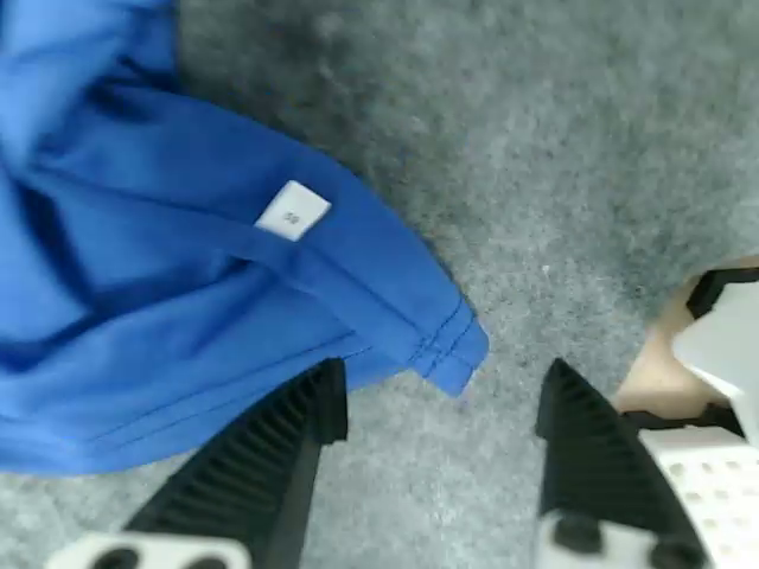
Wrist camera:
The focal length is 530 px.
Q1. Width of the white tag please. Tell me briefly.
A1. It measures about 0.5 in.

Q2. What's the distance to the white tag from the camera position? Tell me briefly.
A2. The camera is 6.2 in from the white tag.

